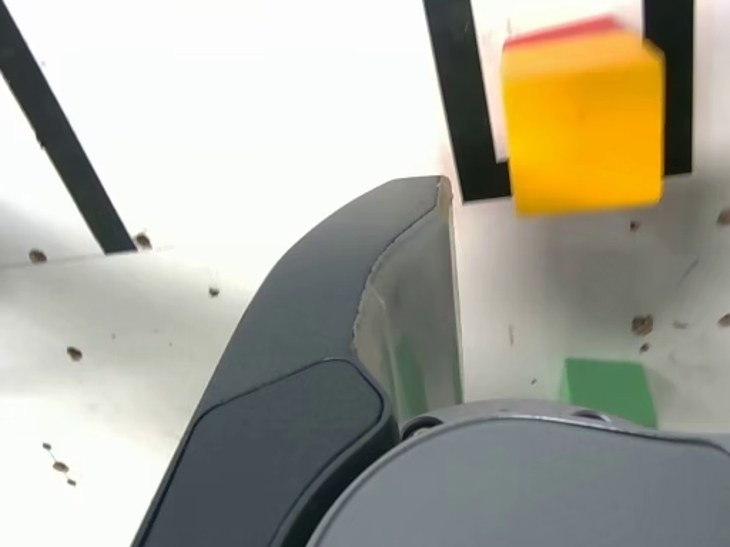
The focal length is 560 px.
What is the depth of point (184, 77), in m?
0.234
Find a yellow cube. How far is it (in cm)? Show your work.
Position in the image: (582, 83)
Edges: (507, 122), (661, 108)
Apparent span = √((661 - 507)² + (122 - 108)²) = 155 px
Physical span ≈ 3.9 cm
Depth = focal length × physical span / apparent span = 560 × 3.9 / 155 = 14.1 cm
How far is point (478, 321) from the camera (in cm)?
27.9
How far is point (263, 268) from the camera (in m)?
0.278
